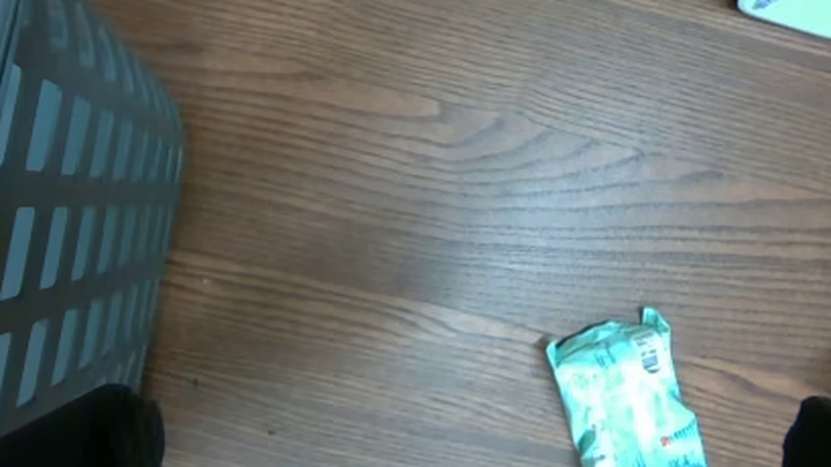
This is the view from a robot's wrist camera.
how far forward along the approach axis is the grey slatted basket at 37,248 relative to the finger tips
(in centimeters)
9.8 cm
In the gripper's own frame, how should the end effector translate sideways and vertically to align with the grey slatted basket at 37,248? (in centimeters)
12.8 cm to the left, 2.9 cm down
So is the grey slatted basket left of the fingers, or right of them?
left
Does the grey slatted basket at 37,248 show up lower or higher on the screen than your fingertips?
higher
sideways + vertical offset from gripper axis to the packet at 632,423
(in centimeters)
9.7 cm to the right, 21.9 cm down
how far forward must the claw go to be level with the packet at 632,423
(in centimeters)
21.6 cm
